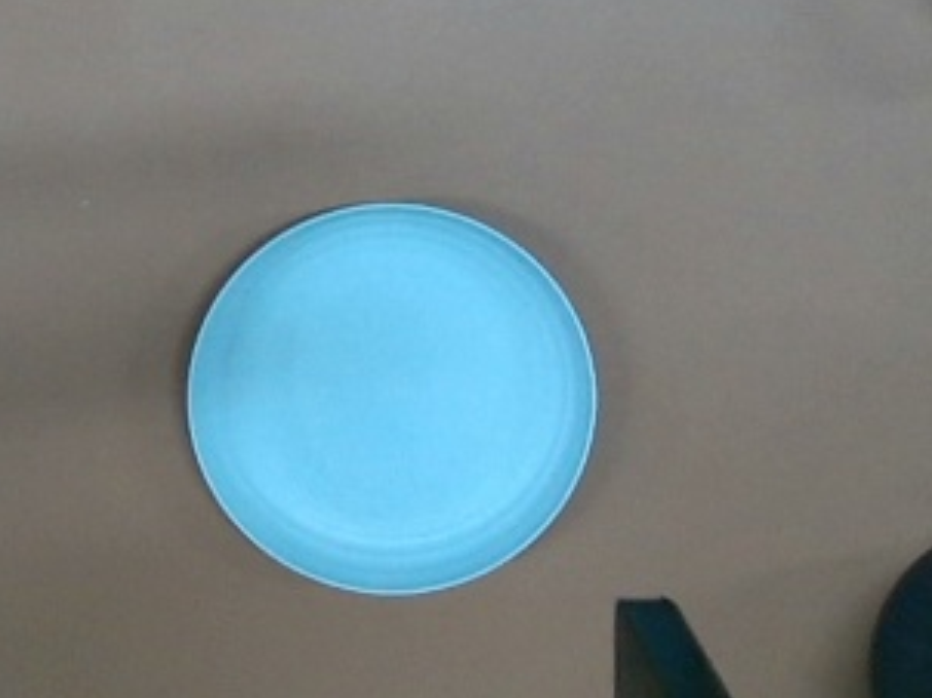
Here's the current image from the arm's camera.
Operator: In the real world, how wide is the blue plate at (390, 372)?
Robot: roughly 0.202 meters
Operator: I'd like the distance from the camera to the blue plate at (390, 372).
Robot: Roughly 0.604 meters.
